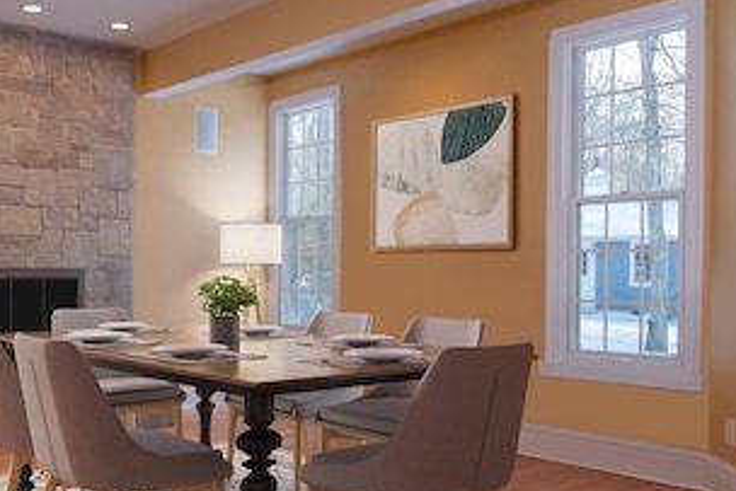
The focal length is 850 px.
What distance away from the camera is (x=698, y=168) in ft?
14.8

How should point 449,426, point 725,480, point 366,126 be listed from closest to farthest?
point 449,426
point 725,480
point 366,126

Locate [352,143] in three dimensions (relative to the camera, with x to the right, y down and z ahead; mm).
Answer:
(-132, -725, 6220)

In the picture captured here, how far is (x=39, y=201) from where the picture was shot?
18.0 feet

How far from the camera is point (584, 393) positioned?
4.93m

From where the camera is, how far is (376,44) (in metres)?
6.02

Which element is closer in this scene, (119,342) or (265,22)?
(119,342)

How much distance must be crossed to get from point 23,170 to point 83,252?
0.69m

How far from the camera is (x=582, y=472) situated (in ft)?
15.5

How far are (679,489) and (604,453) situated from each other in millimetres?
476

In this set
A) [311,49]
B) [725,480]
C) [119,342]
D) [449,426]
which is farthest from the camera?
[311,49]

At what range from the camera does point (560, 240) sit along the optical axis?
505cm

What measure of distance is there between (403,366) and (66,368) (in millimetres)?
1025

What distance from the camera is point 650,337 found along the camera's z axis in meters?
4.74

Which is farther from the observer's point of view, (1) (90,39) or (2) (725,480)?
(1) (90,39)

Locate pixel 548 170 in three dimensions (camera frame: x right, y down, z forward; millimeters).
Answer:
(996, -418, 5056)

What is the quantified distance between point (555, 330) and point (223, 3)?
2.74 m

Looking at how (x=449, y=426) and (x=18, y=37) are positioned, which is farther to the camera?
(x=18, y=37)

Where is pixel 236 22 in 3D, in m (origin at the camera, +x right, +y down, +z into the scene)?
(-0.84, -1.39, 5.34)

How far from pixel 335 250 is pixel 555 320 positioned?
186 centimetres

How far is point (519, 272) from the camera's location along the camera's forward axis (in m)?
5.19

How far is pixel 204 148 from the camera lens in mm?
6518

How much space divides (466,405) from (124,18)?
3958 mm
